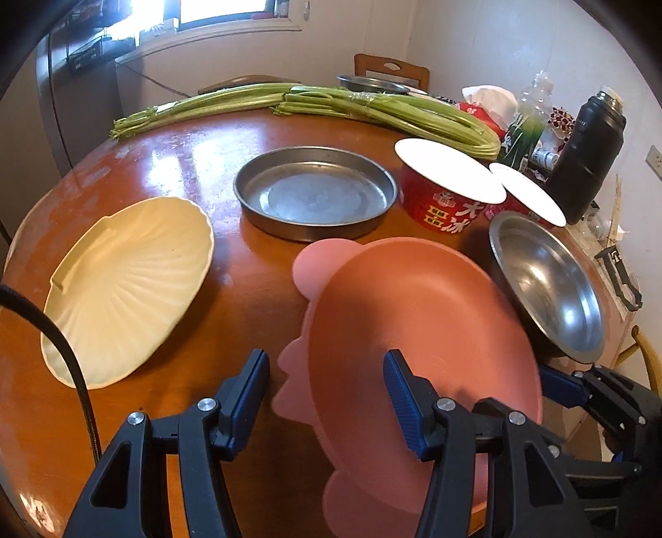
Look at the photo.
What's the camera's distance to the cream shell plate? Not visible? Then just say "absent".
135 millimetres

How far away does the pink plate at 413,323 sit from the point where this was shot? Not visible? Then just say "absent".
141 millimetres

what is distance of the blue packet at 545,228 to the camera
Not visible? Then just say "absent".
absent

